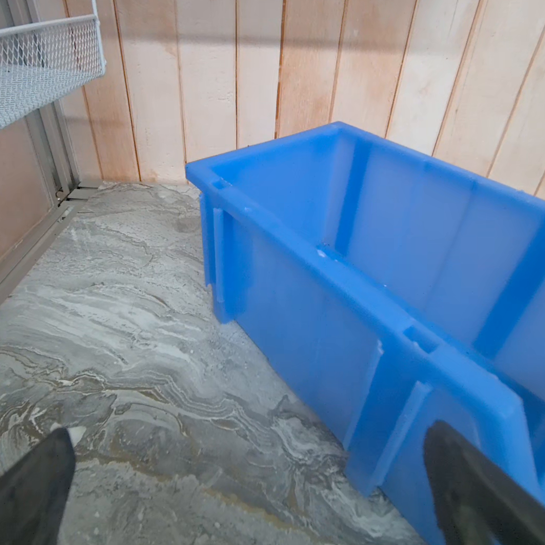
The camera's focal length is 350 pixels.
Compared with the jaws, the bin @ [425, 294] is off to the right.
